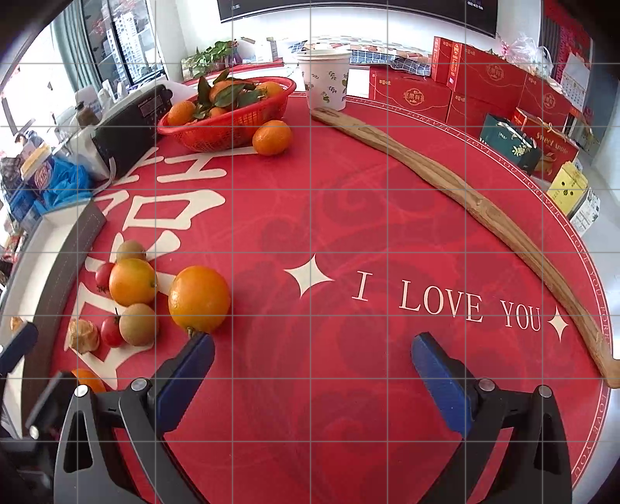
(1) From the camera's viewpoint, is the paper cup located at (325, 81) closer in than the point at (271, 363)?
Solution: No.
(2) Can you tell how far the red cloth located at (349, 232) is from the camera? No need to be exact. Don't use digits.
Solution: Sixteen centimetres.
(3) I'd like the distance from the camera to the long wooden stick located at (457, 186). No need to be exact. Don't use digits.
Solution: Seventeen centimetres.
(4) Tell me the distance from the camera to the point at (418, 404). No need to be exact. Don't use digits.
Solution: Ten centimetres.
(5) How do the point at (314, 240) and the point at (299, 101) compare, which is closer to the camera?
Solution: The point at (314, 240).
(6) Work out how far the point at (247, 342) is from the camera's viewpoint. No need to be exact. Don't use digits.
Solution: Twelve centimetres.
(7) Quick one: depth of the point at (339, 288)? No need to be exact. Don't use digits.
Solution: Fourteen centimetres.
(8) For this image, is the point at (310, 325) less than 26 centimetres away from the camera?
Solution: Yes.
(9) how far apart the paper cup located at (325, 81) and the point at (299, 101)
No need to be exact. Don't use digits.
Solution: Eight centimetres.
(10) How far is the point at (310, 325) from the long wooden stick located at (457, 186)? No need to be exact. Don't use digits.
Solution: Sixteen centimetres.
